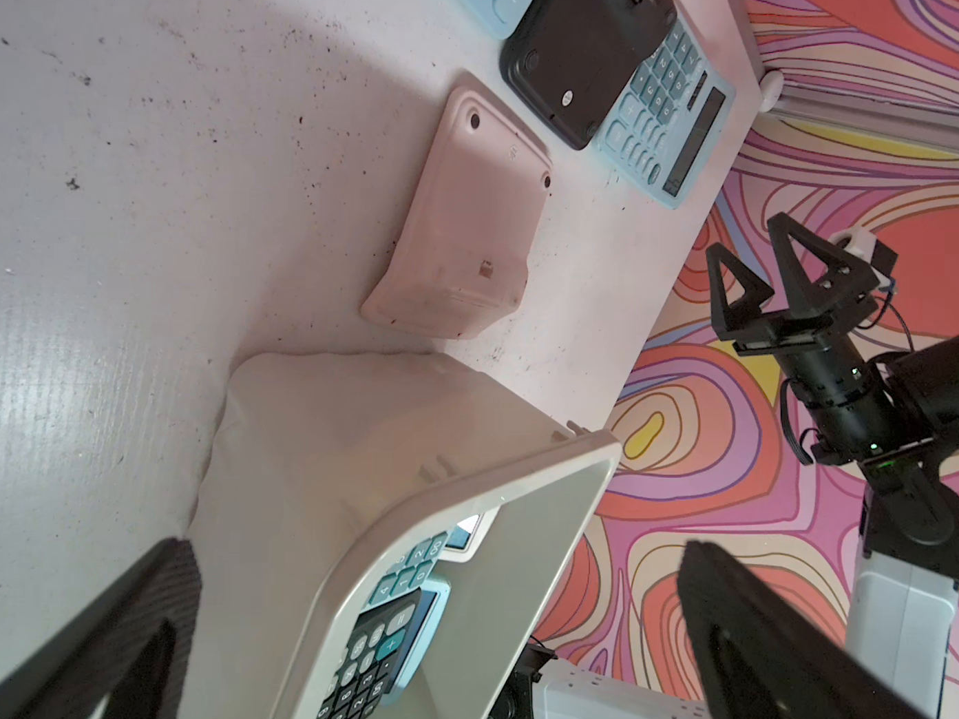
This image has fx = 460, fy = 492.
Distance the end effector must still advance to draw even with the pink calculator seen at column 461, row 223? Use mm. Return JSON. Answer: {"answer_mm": 211}
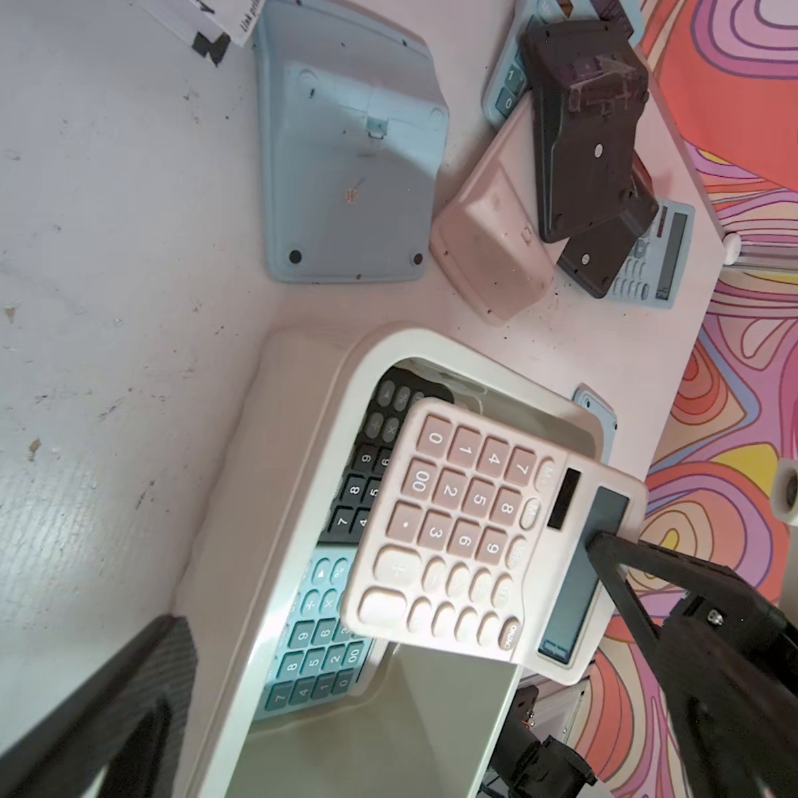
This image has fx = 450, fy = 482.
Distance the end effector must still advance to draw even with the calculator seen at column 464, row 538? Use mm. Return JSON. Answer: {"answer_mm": 115}
